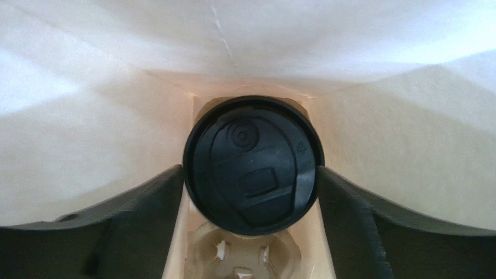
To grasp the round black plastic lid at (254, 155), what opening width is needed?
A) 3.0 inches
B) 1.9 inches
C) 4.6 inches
A

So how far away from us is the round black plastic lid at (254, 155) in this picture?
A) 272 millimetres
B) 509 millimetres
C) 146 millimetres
C

